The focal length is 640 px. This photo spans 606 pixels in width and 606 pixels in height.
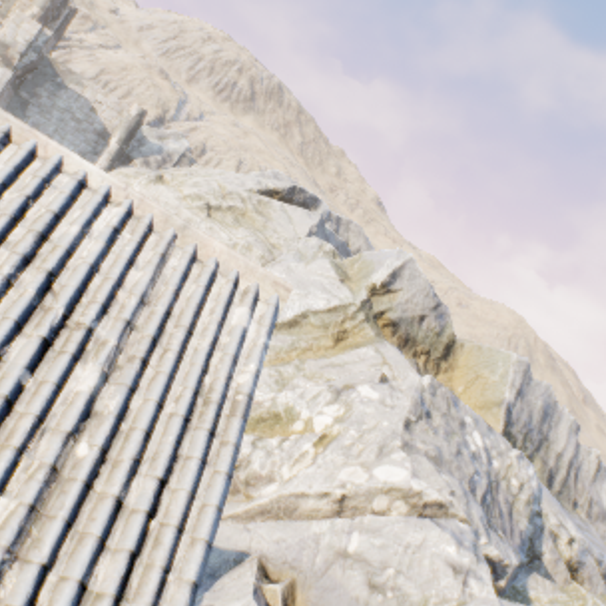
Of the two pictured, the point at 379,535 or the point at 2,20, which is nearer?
the point at 379,535

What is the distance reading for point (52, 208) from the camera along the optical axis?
13.3 ft

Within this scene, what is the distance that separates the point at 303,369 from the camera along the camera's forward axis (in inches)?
947

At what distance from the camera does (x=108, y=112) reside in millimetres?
36458

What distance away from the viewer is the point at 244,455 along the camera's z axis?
1658cm

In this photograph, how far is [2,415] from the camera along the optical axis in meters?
3.35

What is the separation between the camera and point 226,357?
434cm

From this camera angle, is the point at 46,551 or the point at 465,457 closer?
the point at 46,551

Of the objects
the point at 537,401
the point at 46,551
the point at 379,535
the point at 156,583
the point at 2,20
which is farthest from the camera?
the point at 2,20

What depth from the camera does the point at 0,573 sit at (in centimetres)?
305

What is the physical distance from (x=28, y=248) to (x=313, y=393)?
579 inches

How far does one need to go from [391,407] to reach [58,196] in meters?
14.6

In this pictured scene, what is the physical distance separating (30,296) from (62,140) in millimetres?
35727

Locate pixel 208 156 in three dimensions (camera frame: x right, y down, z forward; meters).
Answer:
(-10.65, -16.67, 69.71)

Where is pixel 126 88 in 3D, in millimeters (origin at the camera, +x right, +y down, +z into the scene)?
(-20839, -25425, 71841)

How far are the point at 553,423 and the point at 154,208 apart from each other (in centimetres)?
2780

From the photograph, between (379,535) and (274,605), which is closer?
(274,605)

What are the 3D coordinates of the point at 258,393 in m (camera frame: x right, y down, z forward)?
(-1.63, 3.08, 23.47)

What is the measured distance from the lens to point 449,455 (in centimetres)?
1786

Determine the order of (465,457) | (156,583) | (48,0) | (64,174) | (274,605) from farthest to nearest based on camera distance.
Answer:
(48,0), (465,457), (274,605), (64,174), (156,583)

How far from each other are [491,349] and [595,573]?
343 inches

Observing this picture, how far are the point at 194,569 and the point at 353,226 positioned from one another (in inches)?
1704

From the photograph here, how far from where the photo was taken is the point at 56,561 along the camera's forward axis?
3.23 m
